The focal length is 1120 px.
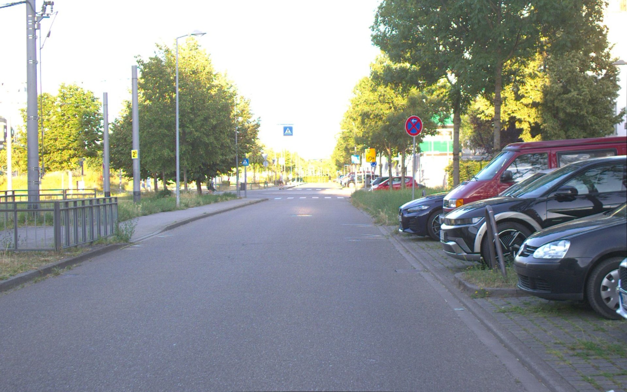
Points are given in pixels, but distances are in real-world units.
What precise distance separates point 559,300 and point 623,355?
1972mm

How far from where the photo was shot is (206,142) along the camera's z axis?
2430 inches

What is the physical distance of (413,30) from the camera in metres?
33.2

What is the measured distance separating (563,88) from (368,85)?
1031cm

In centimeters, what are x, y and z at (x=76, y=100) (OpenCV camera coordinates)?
(-1663, -647, 7925)

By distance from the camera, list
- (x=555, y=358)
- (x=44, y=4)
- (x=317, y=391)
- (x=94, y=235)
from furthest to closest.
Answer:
(x=44, y=4) → (x=94, y=235) → (x=555, y=358) → (x=317, y=391)

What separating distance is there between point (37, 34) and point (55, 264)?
15.1 meters

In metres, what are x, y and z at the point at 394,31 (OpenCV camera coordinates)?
(2.55, -4.91, 34.42)

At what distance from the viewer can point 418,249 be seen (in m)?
21.7

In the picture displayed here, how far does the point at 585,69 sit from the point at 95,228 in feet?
132

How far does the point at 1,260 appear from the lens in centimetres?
1833

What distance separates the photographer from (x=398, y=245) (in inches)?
907

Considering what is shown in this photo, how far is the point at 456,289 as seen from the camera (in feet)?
47.6

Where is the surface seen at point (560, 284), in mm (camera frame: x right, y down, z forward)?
(2473, 906, 11117)

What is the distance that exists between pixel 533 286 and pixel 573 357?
2.78 meters

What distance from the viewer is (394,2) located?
3403 cm

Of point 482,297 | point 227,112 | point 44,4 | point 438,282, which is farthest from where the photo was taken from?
point 227,112

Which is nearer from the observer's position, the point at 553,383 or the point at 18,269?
the point at 553,383

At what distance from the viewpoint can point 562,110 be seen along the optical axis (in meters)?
59.3

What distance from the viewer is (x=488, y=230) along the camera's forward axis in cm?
1555

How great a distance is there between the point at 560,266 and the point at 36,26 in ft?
77.8

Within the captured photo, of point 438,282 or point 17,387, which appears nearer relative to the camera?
point 17,387

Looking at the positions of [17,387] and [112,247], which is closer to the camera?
[17,387]
